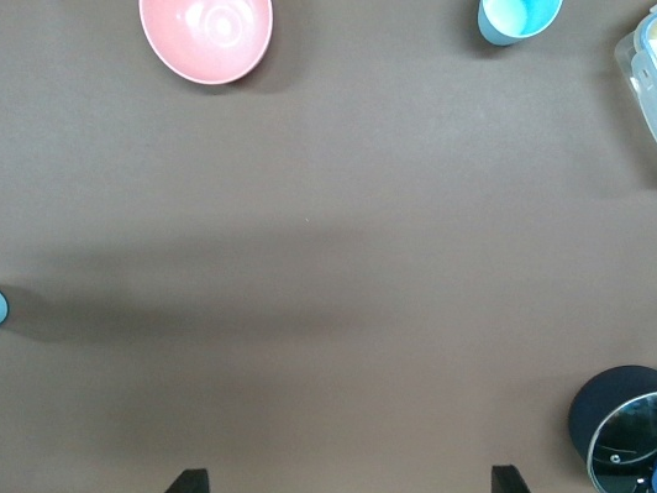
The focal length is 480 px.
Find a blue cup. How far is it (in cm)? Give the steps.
Position in the image: (506, 21)
Opposite edges: (478, 22), (551, 22)
Span in the image = 551 − 478 = 73 px
Physical span ≈ 7.3 cm
Distance = focal length × physical span ÷ span in the image = 480 × 7.3 ÷ 73 = 48.0 cm
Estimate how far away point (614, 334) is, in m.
0.622
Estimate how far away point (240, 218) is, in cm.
58.7
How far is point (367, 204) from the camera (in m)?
0.581
